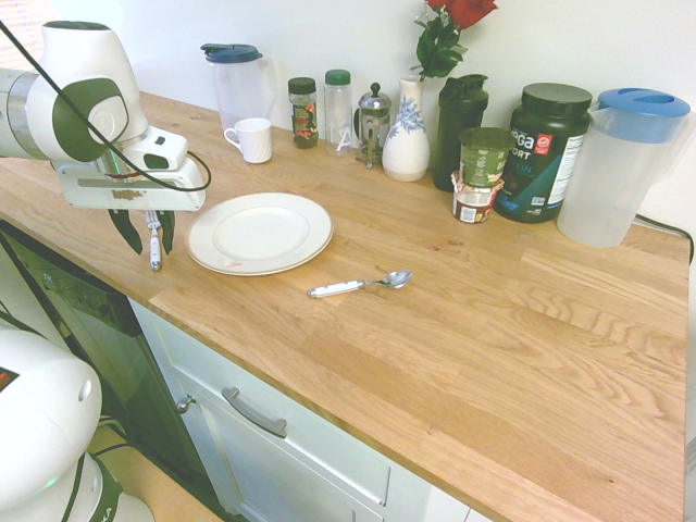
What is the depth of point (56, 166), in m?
0.618
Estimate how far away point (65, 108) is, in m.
0.439
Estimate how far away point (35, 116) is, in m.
0.438
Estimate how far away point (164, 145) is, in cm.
59.4
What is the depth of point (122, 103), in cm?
50.4
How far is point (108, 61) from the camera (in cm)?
50.1
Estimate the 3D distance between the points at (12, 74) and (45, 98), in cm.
5.4
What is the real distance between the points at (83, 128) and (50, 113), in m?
0.030
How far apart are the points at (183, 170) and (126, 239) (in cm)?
18.2
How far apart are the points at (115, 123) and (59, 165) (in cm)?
17.4
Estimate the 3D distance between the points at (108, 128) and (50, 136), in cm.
5.8
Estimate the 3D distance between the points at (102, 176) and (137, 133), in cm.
9.6
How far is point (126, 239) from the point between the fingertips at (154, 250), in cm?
4.7
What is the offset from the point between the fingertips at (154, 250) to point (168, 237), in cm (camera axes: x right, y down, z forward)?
3.5, -2.0, -3.2
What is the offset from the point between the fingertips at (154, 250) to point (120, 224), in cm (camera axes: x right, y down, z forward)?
-3.2, -4.0, -5.1
